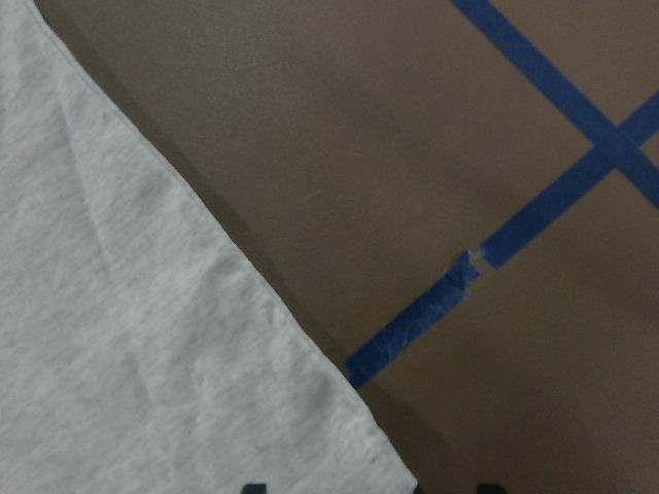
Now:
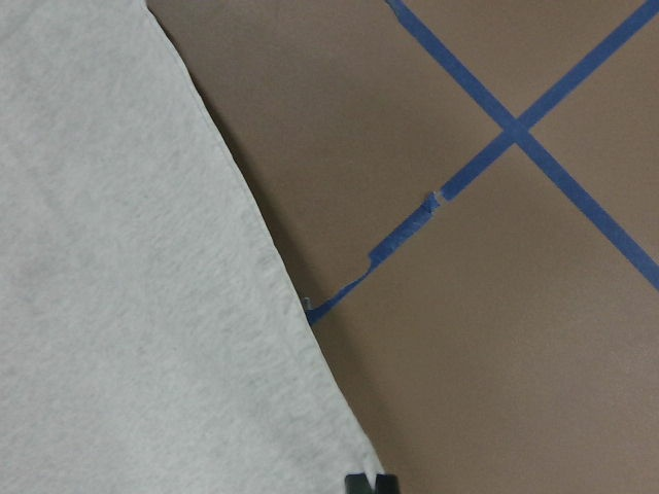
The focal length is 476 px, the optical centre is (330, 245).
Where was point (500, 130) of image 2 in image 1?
[590, 145]
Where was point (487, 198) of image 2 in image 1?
[568, 265]
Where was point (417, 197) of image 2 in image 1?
[439, 258]
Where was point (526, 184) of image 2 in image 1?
[640, 244]
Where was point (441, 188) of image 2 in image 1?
[482, 245]
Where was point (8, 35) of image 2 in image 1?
out of view
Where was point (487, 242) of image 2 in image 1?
[569, 348]
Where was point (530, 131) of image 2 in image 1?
[643, 148]
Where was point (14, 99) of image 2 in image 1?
out of view
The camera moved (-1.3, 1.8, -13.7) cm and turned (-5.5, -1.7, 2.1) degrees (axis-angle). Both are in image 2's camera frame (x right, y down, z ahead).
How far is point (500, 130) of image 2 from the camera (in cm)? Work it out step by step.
Same point in image 1: (590, 145)
Lens distortion: small
Corrected for the turn = (590, 145) rotated by (5.5, 1.7, -2.1) degrees = (611, 84)
Shift in x = 611 − 500 = 111 px
Pixels from centre = 611 − 330 = 281 px
Depth = (focal length × move right − pixels from centre × move ahead) / shift = (476 × (-1.3) − 281 × (-13.7)) / 111 = (-618.8 − (-3849.7)) / 111 = 3230.9 / 111 = 29.1 cm
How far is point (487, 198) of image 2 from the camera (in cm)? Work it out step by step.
Same point in image 1: (568, 265)
Lens distortion: small
Corrected for the turn = (568, 265) rotated by (5.5, 1.7, -2.1) degrees = (586, 210)
Shift in x = 586 − 487 = 99 px
Pixels from centre = 586 − 330 = 256 px
Depth = (focal length × move right − pixels from centre × move ahead) / shift = (476 × (-1.3) − 256 × (-13.7)) / 99 = (-618.8 − (-3507.2)) / 99 = 2888.4 / 99 = 29.2 cm
